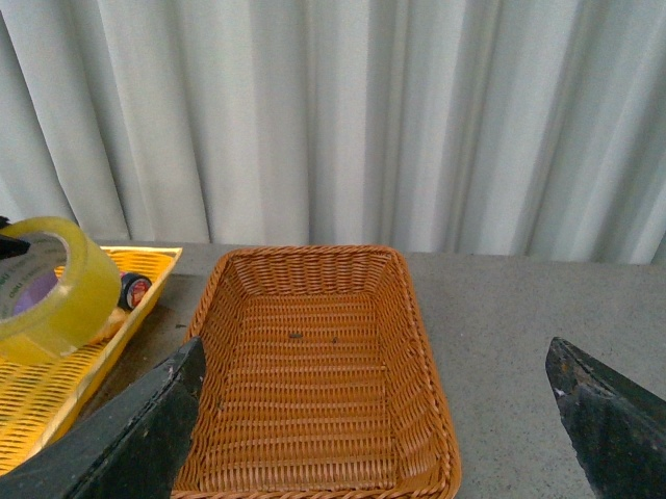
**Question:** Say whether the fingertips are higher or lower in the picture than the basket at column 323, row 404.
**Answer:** Higher

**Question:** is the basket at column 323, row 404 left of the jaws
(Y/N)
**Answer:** Y

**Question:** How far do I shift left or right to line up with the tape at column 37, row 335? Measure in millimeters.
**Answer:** Left 217 millimeters

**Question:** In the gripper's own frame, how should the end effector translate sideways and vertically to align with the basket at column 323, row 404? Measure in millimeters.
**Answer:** Left 19 millimeters / down 264 millimeters

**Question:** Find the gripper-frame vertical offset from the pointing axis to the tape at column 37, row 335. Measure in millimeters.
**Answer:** Down 125 millimeters

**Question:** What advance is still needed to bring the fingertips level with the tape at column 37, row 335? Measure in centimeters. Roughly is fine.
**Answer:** 15 centimeters

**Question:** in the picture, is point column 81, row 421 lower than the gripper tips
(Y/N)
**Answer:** Y

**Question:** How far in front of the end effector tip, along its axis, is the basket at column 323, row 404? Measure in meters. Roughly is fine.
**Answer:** 0.20 meters

